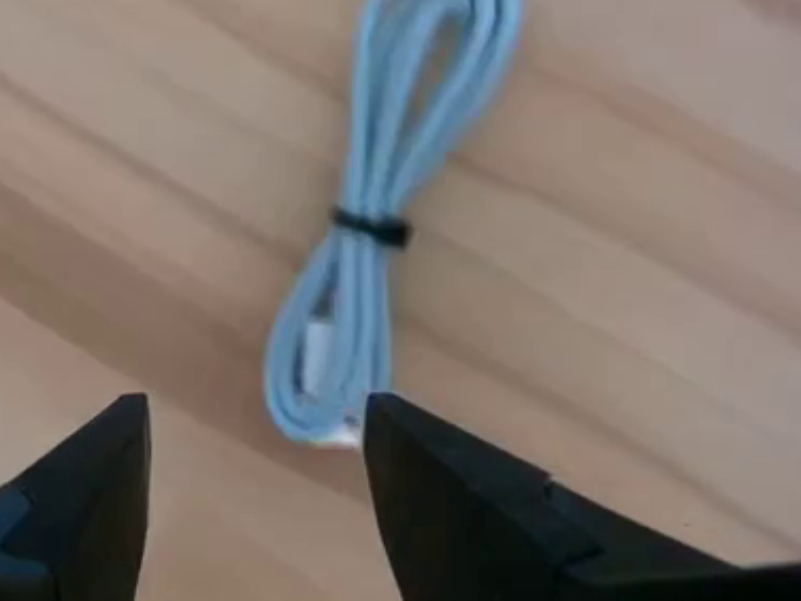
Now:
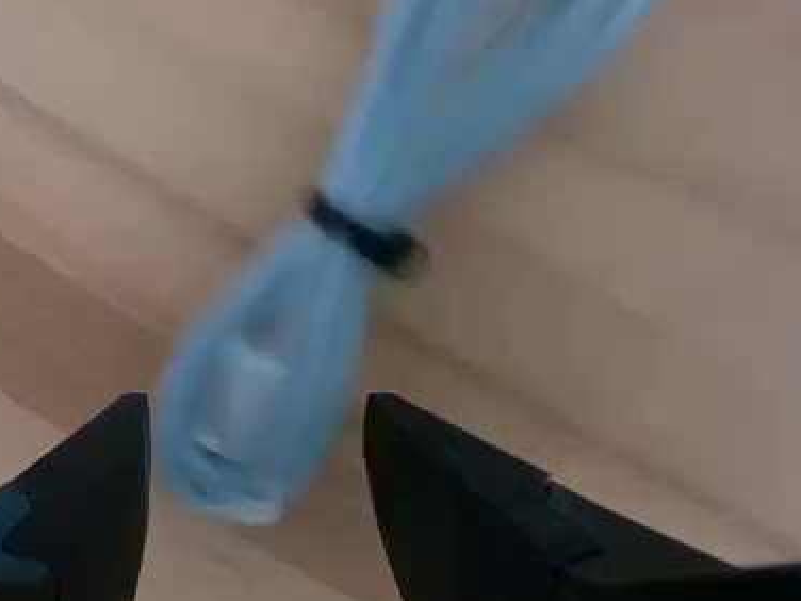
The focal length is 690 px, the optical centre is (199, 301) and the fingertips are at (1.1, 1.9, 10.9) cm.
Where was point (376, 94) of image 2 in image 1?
[362, 133]
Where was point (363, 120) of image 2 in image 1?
[357, 151]
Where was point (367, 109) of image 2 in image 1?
[358, 143]
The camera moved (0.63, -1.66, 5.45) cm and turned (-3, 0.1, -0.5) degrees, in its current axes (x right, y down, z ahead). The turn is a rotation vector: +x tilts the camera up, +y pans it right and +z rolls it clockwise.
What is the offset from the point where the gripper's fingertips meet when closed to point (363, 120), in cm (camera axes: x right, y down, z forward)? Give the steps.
Same point in image 1: (357, 151)
Lens distortion: small
With the camera's turn undone = (357, 151) rotated by (3, -0.1, 0.5) degrees = (359, 114)
Disparity in y = 114 - 120 = -6 px, too small to triangulate
Estimated depth ~ 10.4 cm
Right of the camera = (x - centre x) * depth / focal length = (363 - 199) * 10.4 / 690 = 2.5 cm
Down from the camera = (y - centre y) * depth / focal length = (120 - 301) * 10.4 / 690 = -2.7 cm
From the fingertips = (right, down, depth) - fingertips = (2.5, -2.7, 10.4) - (1.1, 1.9, 10.9) = (1.4, -4.6, -0.5) cm
Would closing now pinch that exact spot? no
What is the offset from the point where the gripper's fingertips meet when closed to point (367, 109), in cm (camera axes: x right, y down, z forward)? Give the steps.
Same point in image 1: (358, 143)
Lens distortion: small
With the camera's turn undone = (358, 143) rotated by (3, -0.1, 0.5) degrees = (360, 106)
Disparity in x = 360 - 367 = -7 px, too small to triangulate
Estimated depth ~ 10.3 cm
Right of the camera = (x - centre x) * depth / focal length = (367 - 199) * 10.3 / 690 = 2.5 cm
Down from the camera = (y - centre y) * depth / focal length = (109 - 301) * 10.3 / 690 = -2.9 cm
From the fingertips = (right, down, depth) - fingertips = (2.5, -2.9, 10.3) - (1.1, 1.9, 10.9) = (1.4, -4.8, -0.6) cm
Would closing now pinch that exact spot? no
